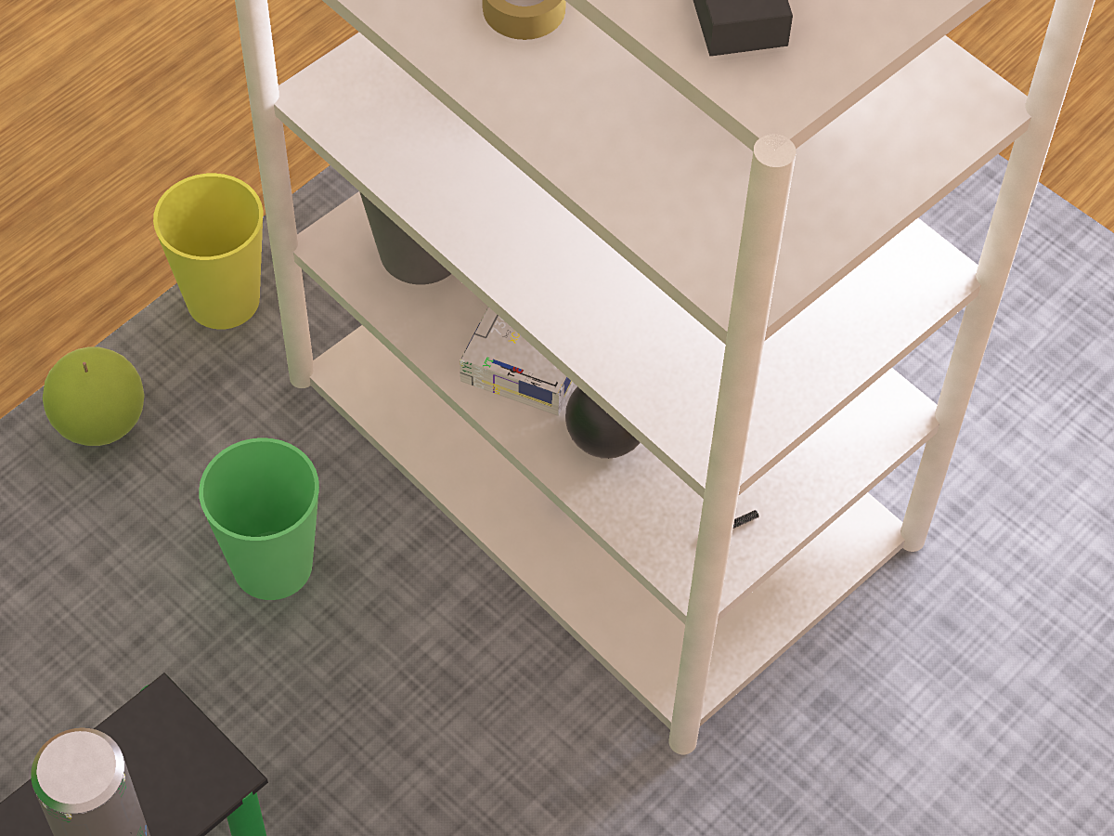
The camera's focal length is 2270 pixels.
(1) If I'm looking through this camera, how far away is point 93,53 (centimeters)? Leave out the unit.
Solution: 275
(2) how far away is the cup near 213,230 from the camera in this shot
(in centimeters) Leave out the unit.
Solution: 180
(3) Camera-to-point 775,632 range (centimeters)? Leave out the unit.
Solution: 166
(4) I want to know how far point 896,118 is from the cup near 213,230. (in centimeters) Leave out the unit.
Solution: 69
